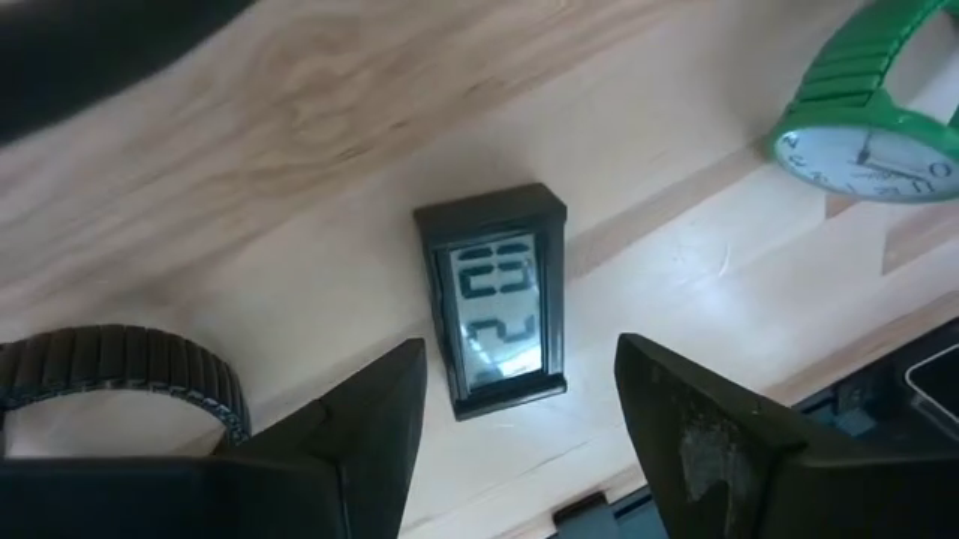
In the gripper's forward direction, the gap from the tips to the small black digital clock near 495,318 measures 2.3 centimetres.
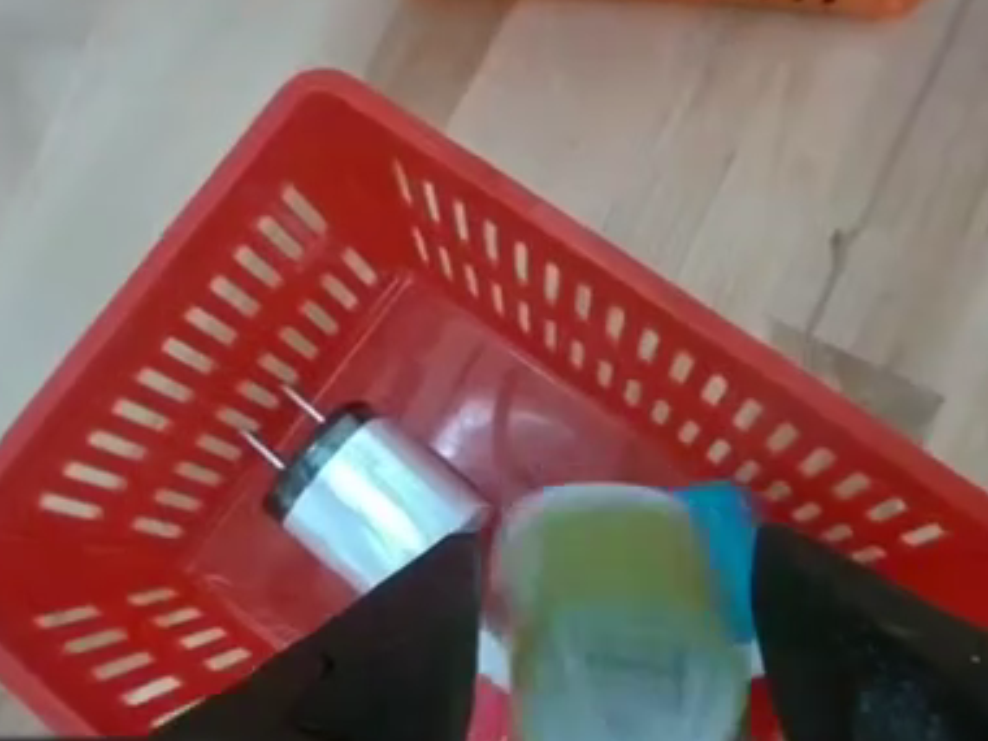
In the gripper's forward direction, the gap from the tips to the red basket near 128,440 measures 5.2 centimetres.
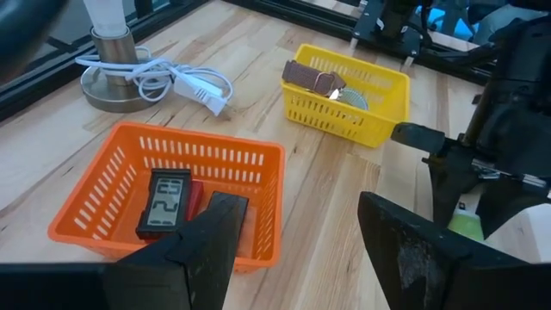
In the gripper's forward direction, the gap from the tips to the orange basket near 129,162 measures 14.9 centimetres.
